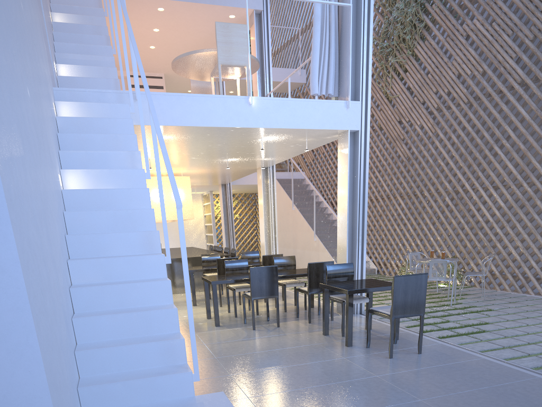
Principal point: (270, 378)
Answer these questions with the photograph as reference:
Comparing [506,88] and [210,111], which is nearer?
[210,111]

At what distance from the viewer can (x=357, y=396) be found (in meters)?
1.76

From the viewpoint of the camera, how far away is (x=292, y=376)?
2024 millimetres

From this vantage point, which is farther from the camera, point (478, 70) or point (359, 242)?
point (478, 70)

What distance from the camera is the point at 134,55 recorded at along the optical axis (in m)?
1.90

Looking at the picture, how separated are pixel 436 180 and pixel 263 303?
231 cm

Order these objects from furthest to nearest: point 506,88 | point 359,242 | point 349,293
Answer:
point 506,88, point 359,242, point 349,293

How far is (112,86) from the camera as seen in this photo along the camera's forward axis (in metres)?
2.76

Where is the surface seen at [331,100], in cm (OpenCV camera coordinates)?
(38, -176, 276)

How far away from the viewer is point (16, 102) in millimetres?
1089

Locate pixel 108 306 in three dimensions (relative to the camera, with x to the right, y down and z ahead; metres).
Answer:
(-0.61, -0.27, 1.65)

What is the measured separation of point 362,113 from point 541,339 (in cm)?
181

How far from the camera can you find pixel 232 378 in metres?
2.04

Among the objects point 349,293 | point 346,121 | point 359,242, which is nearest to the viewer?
point 349,293

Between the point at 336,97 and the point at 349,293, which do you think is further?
the point at 336,97

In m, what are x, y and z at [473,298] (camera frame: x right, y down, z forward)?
(1.75, -0.69, 3.75)

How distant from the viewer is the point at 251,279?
9.26 ft

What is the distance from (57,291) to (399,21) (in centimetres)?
509

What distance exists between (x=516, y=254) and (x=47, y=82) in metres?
3.70

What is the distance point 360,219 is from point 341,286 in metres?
0.87

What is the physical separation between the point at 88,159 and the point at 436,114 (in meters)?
3.74

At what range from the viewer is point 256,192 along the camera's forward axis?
26.9 ft

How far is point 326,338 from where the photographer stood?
8.67 feet
